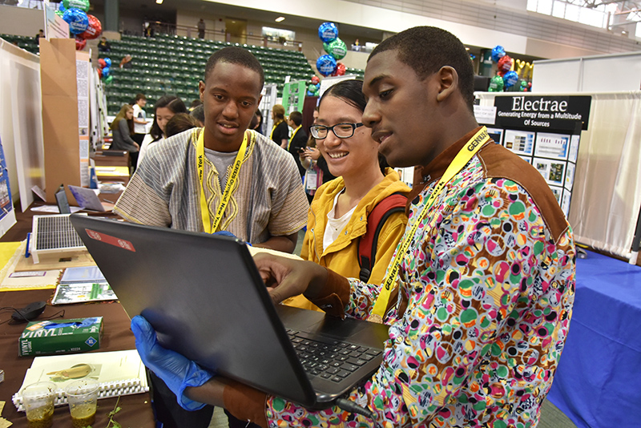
### What's your best estimate of how long the black laptop is, in millimeters?
Around 500mm long.

### Do you think the laptop keyboard or the spiral notebook is closer to the camera?
The laptop keyboard is the nearer one.

### Which is nearest the camera out of the blue latex glove seen at (168, 364) and the young woman wearing glasses?
The blue latex glove is the nearer one.

### Which object has the greater depth, the black laptop or the lanyard with genius text seen at (417, 221)?
Probably the lanyard with genius text.

